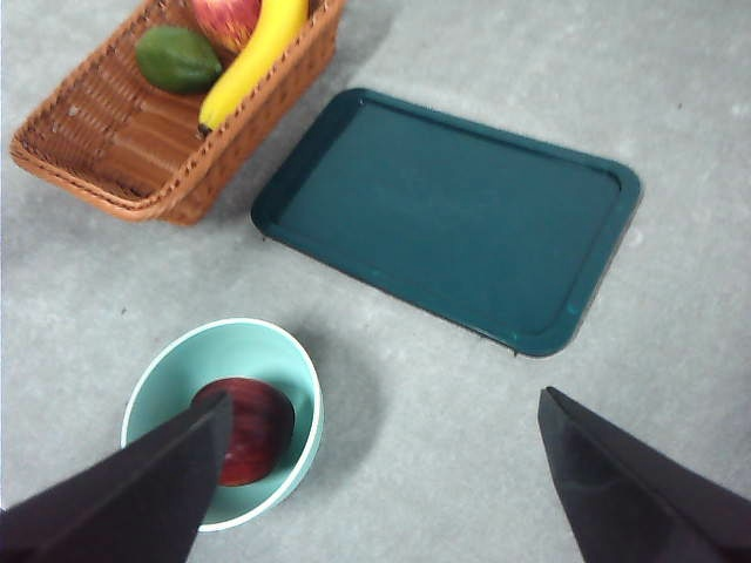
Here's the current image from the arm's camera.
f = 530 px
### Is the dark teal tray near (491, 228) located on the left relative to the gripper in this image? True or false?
False.

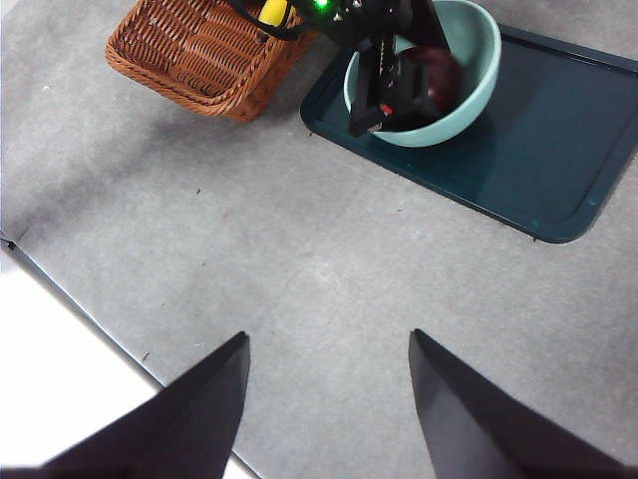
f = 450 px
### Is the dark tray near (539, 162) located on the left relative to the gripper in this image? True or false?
False.

